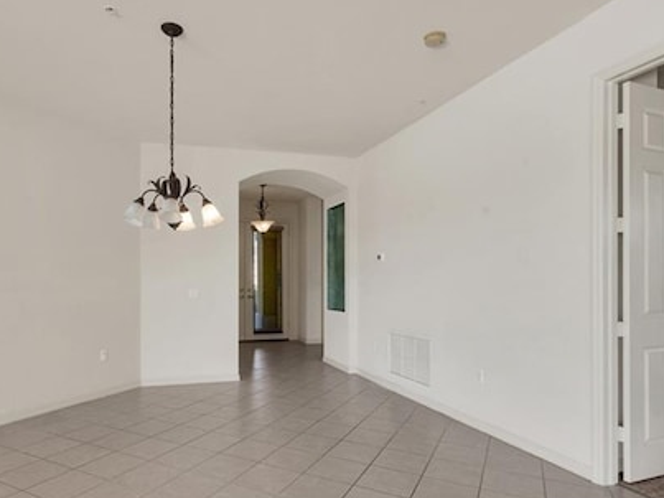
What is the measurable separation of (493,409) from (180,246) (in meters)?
3.86

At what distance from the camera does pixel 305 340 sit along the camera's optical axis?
907 centimetres

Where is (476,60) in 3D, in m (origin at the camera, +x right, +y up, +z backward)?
(1.06, 1.41, -3.58)

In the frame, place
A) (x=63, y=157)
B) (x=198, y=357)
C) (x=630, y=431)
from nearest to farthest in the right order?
1. (x=630, y=431)
2. (x=63, y=157)
3. (x=198, y=357)

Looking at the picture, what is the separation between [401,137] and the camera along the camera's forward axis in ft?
17.0

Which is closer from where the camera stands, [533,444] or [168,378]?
[533,444]

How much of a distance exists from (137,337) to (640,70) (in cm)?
515

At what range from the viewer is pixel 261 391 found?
4943mm

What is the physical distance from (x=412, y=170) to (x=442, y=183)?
583 millimetres

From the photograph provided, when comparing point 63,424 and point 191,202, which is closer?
point 63,424

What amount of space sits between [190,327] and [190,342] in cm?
19

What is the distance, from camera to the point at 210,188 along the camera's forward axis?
542 cm

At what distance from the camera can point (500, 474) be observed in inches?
115

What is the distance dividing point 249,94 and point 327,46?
3.33 feet

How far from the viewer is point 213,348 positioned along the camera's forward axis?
5.36 m

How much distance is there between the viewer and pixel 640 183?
2997 mm

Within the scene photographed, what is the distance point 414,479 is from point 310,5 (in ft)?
9.94

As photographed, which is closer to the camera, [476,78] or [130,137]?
[476,78]

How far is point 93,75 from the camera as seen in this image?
11.3ft

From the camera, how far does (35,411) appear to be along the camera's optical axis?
3821 millimetres

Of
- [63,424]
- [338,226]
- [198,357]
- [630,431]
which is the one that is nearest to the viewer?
[630,431]

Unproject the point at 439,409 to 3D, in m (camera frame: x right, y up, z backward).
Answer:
(1.02, -1.59, -4.29)

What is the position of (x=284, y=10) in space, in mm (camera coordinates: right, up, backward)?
(-316, 1446, -2767)
